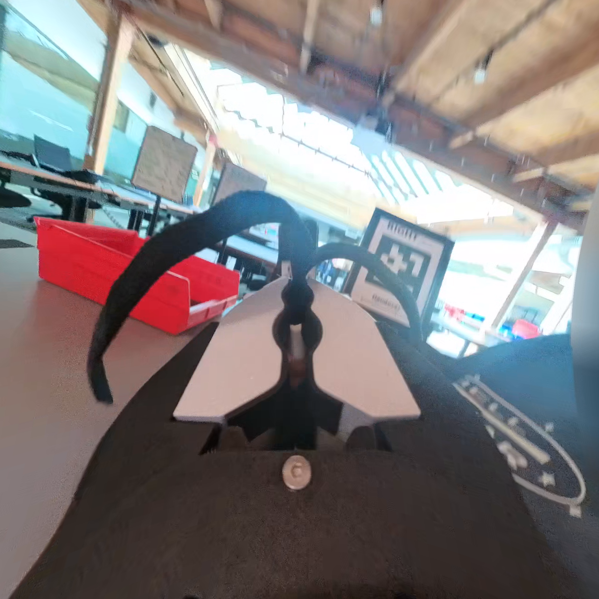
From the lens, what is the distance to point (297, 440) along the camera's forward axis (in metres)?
0.15

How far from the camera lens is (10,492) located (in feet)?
0.54

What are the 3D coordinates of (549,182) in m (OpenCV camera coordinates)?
(4.036, -1.898, 4.061)

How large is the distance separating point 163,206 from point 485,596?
4.47 meters

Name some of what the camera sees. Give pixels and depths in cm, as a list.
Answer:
- black fabric strap [155,269]: 8.4 cm
- red bin [94,267]: 40.9 cm
- brown table [42,340]: 30.1 cm

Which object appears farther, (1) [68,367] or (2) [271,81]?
(2) [271,81]

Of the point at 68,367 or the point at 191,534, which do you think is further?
the point at 68,367

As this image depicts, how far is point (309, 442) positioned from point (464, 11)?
11.094ft

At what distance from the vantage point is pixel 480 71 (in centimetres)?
258.2

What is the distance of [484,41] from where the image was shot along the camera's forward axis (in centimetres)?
250.7

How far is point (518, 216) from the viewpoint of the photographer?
4848 millimetres

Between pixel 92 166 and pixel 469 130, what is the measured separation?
5.37 metres

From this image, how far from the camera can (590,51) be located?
7.419 feet

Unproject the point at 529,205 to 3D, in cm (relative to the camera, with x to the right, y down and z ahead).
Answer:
(381.9, -156.9, 417.7)

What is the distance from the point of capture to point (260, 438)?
255 mm

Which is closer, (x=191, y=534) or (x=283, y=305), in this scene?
(x=191, y=534)

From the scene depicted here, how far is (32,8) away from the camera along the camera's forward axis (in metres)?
3.46

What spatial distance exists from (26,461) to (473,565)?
277 millimetres
